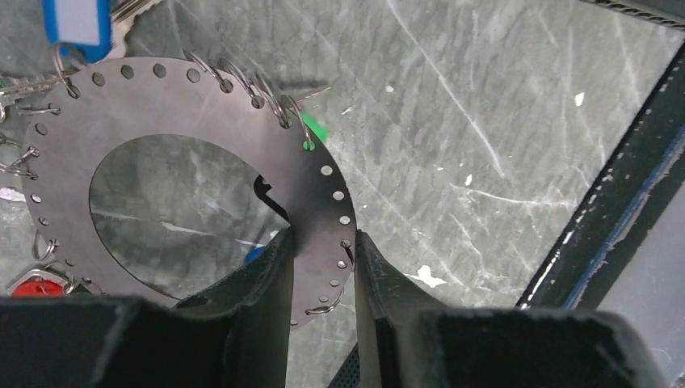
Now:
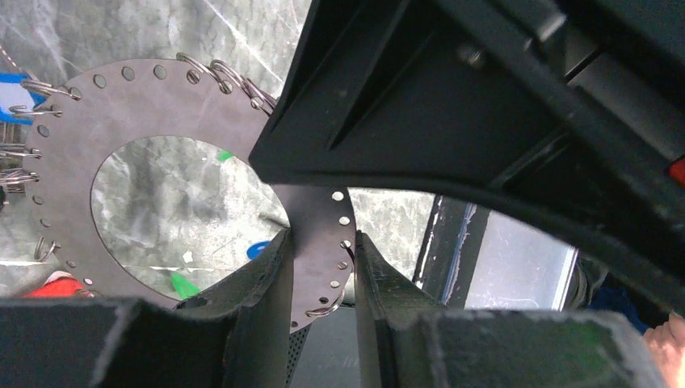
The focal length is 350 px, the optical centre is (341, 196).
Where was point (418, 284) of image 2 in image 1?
[525, 306]
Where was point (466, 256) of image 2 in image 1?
[594, 287]
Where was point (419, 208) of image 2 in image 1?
[551, 221]
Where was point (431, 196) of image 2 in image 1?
[570, 210]
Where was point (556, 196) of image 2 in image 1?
out of view
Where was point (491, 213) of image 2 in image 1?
[644, 242]
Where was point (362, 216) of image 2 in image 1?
[478, 221]
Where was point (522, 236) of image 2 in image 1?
[678, 276]
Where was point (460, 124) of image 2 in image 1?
out of view
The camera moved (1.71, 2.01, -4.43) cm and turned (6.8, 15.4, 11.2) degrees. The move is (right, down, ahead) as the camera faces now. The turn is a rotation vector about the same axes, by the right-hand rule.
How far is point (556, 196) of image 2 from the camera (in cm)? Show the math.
In image 1: out of view, so can't triangulate
Depth by eye ≈ 6.3 cm
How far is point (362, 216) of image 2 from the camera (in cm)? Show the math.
In image 1: (478, 221)
Lens distortion: small
With the camera's turn undone = (478, 221) rotated by (-6.8, -15.4, -11.2) degrees = (385, 243)
Disparity in y = 243 − 216 = 27 px
Pixels from centre = 243 − 196 = 47 px
Depth = (focal length × move down − pixels from centre × move ahead) ÷ disparity = (350 × 2.01 − 47 × (-4.43)) ÷ 27 = (703.5 − (-208.21)) ÷ 27 = 911.71 ÷ 27 = 33.8 cm
